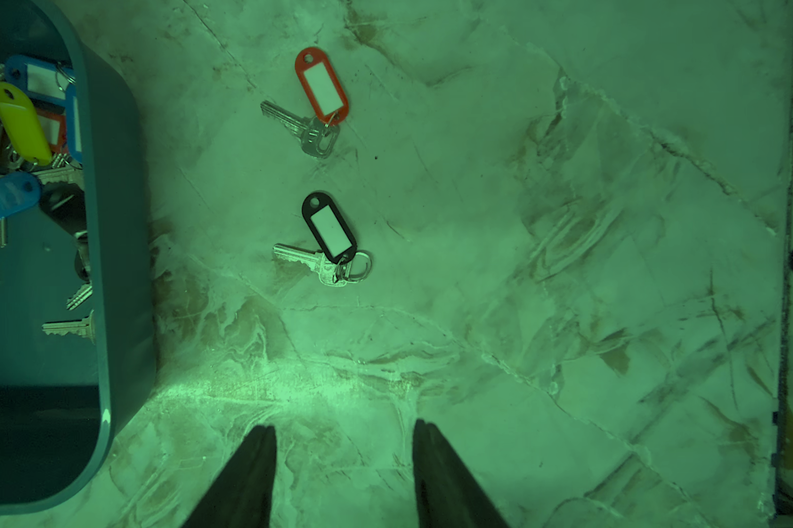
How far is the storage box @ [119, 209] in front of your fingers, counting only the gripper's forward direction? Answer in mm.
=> Approximately 109 mm
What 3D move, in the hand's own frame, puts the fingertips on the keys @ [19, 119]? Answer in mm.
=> 196 mm to the left; 61 mm up; 149 mm forward
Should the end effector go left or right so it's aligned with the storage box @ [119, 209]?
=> Left
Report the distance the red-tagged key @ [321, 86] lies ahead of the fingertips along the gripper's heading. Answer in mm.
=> Approximately 176 mm
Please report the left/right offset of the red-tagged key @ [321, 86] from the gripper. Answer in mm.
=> 18 mm to the left
